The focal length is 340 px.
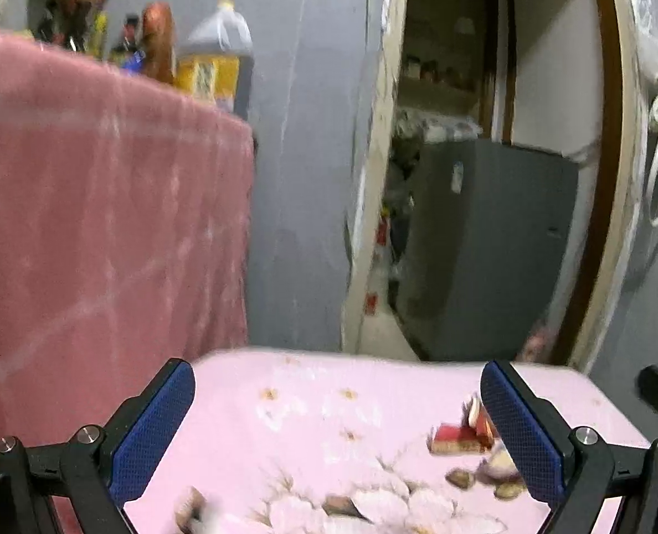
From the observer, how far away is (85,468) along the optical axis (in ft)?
0.16

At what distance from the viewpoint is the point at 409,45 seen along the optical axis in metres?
1.64

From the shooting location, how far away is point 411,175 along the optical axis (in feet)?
5.00

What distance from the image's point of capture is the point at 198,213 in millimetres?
335

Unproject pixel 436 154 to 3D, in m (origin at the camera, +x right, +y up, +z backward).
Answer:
(0.425, 0.444, -1.245)

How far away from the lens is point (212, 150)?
1.114ft

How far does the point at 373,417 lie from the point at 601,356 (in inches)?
37.14

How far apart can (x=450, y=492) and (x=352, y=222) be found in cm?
53.0

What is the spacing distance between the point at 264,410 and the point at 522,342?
1240mm

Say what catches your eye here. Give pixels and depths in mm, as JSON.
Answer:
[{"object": "pink floral cloth", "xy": [333, 512], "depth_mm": 161}, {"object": "oil jug", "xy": [216, 58], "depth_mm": 474}, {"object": "pink towel", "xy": [56, 224], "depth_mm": 128}, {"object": "dark grey cabinet", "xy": [488, 246], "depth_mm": 1036}, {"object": "red wrapper", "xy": [460, 437], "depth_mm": 227}]

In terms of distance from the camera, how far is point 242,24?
0.49 metres

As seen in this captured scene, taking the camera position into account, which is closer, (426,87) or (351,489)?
(351,489)

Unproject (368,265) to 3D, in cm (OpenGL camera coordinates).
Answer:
(7.9, 0.2, -68.8)

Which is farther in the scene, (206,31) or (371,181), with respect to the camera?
(371,181)

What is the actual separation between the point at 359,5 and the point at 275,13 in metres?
0.17

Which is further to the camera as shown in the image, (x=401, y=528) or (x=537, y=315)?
(x=537, y=315)

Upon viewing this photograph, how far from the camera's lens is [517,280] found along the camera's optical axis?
3.546ft

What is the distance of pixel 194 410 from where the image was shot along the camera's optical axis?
0.758 ft
